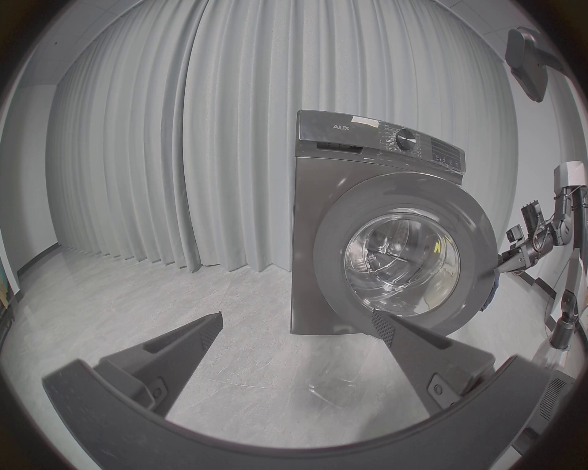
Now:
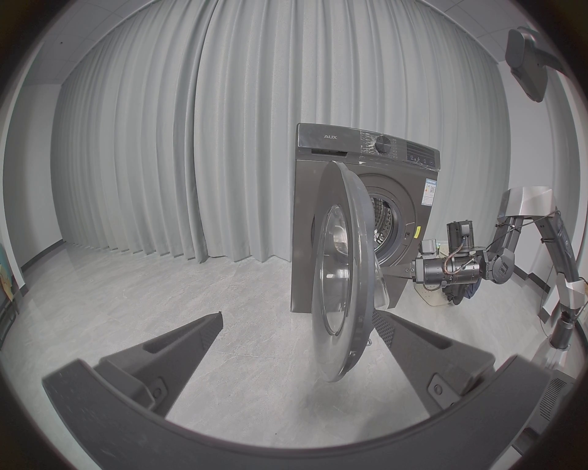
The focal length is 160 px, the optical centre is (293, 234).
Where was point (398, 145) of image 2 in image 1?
[422, 141]
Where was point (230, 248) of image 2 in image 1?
[224, 256]
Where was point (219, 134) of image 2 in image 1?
[210, 131]
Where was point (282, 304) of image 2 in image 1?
[280, 323]
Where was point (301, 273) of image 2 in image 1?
[303, 295]
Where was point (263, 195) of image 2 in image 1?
[260, 199]
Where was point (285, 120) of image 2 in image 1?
[284, 113]
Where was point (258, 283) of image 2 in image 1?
[255, 297]
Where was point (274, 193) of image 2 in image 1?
[272, 196]
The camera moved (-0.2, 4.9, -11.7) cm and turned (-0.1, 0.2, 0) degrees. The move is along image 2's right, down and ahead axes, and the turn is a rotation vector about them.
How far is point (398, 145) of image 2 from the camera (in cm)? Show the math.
Match in image 1: (422, 141)
Lens distortion: too large to triangulate
Estimated depth ≈ 46.2 cm
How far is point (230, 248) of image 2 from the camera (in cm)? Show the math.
Match in image 1: (224, 256)
Lens distortion: small
Corrected for the turn = (224, 256) rotated by (0.1, -0.2, 0) degrees = (223, 256)
Parallax in y = 256 − 248 = 8 px, too small to triangulate
Estimated depth ≈ 116.7 cm
